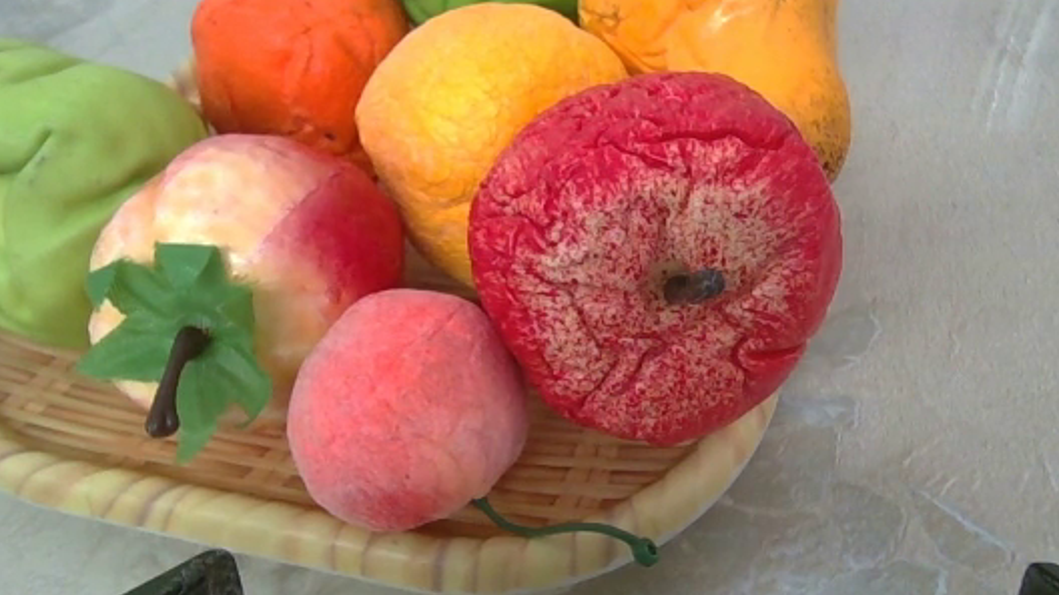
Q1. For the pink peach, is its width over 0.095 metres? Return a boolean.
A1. False

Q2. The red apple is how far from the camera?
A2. Approximately 0.122 metres.

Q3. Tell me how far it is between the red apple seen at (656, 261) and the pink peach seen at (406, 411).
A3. Approximately 0.047 metres.

